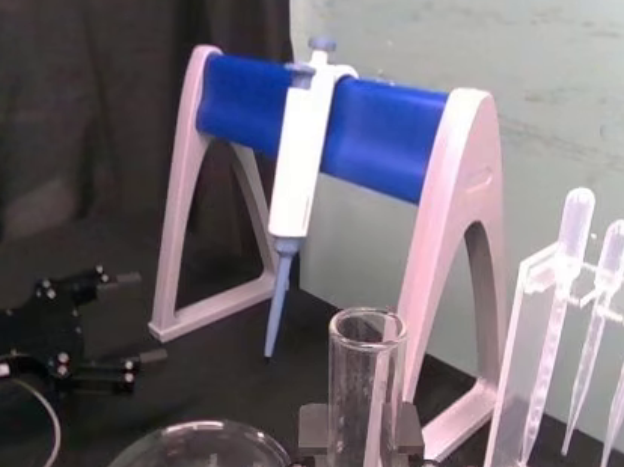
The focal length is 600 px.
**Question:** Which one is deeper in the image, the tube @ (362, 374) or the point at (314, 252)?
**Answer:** the point at (314, 252)

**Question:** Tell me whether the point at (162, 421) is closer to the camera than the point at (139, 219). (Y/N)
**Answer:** Y

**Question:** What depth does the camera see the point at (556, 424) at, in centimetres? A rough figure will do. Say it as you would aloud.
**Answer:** forty-eight centimetres

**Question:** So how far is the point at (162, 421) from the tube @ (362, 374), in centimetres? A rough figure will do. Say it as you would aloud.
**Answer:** forty centimetres

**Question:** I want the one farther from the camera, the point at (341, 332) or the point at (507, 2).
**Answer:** the point at (507, 2)

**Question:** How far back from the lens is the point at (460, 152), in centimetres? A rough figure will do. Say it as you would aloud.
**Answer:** thirty-four centimetres

